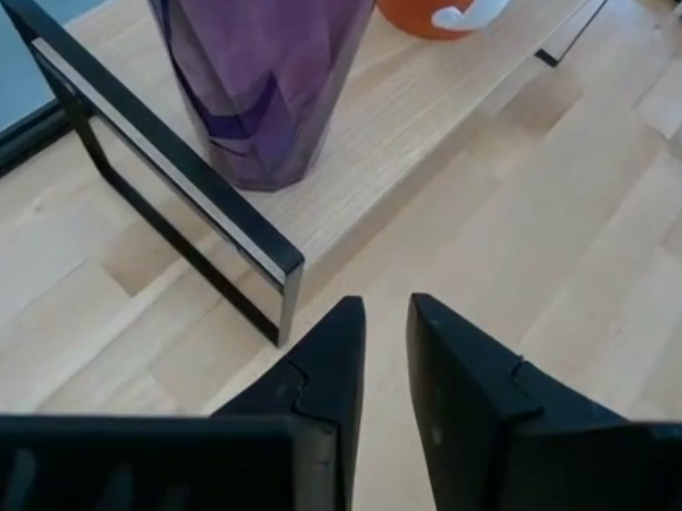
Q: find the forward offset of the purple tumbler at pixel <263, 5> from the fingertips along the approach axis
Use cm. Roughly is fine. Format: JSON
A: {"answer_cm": 6}
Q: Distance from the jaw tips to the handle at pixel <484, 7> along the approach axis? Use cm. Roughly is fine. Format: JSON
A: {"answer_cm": 20}
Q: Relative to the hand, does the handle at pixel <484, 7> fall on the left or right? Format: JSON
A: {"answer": "right"}
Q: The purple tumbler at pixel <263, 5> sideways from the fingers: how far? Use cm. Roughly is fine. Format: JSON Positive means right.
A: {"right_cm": -3}
